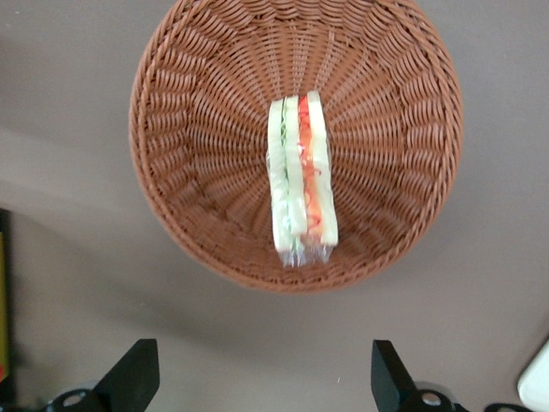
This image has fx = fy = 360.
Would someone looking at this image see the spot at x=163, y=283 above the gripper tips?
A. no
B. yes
B
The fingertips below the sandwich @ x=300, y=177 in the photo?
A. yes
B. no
A
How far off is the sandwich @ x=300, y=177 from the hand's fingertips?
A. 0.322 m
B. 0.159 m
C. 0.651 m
B
